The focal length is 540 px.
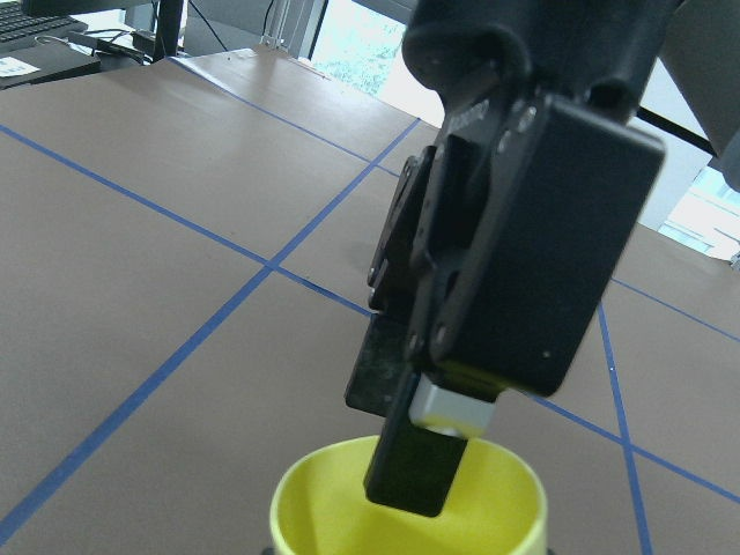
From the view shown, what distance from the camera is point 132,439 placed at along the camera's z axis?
343 millimetres

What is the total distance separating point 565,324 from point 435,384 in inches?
1.49

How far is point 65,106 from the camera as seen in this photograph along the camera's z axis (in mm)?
657

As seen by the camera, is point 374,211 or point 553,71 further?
point 374,211

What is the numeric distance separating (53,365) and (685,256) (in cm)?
118.1

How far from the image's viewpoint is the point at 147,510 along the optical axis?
311 mm

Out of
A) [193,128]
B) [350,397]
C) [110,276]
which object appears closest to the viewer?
[350,397]

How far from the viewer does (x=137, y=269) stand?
47.3 centimetres

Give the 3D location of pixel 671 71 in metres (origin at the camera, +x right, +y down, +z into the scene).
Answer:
(0.128, -0.089, 0.228)

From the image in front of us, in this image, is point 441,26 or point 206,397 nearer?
point 441,26

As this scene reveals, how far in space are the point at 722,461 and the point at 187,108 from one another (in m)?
0.817

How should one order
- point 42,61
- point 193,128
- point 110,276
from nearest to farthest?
point 110,276, point 193,128, point 42,61

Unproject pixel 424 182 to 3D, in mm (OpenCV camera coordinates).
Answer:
(18, -31, 172)

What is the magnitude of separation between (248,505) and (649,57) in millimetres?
319

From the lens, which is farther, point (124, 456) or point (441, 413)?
point (124, 456)

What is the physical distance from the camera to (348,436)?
411 mm

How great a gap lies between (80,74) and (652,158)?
0.950 metres

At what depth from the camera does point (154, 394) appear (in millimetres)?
377

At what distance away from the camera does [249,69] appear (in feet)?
3.430

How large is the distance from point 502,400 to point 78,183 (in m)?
0.476

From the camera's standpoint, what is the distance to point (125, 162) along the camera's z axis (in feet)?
1.995

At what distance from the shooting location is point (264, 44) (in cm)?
123.8

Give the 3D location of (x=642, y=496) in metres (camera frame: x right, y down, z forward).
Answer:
(0.245, 0.195, 0.482)
